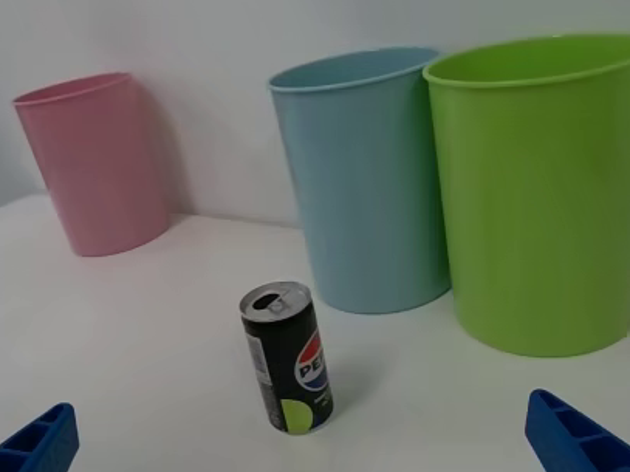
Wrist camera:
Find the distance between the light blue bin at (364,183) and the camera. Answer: Roughly 52.3 centimetres.
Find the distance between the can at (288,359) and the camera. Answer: Roughly 42.5 centimetres.
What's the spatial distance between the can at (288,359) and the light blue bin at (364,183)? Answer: Around 17.7 centimetres.
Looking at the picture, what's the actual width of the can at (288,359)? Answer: About 5.0 centimetres, judging by the image.
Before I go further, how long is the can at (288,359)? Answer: I'd say 11.4 centimetres.
